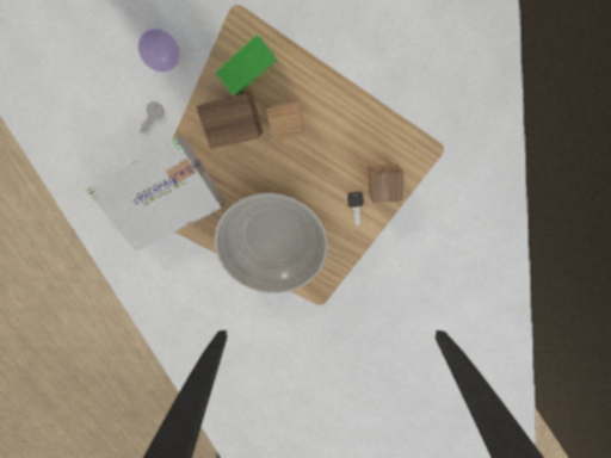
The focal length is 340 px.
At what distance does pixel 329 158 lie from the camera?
41.1 centimetres

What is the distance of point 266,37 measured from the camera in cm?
35.9

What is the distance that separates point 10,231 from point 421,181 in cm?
133.5

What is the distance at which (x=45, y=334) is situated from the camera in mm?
1329

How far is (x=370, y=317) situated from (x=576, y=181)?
0.561 metres

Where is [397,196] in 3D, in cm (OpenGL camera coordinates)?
(10.5, 3.7, -39.3)

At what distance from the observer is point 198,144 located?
406 millimetres

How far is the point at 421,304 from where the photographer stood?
0.501 metres

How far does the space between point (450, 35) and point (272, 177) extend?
24.3cm

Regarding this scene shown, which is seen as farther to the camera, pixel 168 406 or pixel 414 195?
pixel 168 406

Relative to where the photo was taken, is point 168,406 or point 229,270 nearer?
point 229,270

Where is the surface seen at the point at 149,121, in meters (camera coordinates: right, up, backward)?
(-0.178, 0.123, -0.394)

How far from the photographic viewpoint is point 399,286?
488 millimetres

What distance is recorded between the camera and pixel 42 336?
133.4 centimetres

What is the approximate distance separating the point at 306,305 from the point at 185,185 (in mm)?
239

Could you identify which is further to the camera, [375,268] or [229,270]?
[375,268]

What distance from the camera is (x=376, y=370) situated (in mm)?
557
